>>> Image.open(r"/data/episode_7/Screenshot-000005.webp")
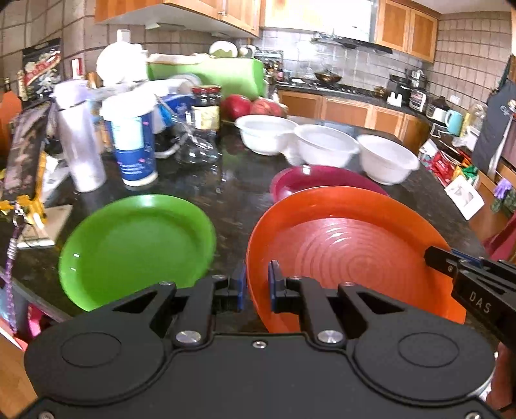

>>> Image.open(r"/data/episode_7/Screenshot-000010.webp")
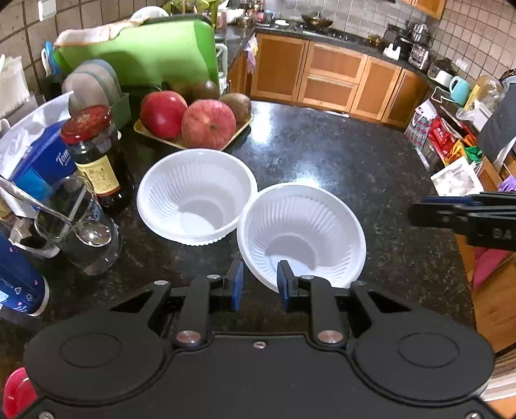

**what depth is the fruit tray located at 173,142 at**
36.1 cm.

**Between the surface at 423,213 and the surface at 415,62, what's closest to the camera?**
The surface at 423,213.

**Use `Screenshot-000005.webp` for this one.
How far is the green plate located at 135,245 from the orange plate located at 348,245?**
22.9 cm.

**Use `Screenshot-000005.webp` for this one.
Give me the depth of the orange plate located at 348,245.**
19.4 cm.

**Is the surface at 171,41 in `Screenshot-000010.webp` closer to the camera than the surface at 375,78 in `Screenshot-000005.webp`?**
Yes.

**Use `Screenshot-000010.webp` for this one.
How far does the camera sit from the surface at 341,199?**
33.4 cm.

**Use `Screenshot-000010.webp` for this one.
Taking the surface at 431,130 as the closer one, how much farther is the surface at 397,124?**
74.7 cm.

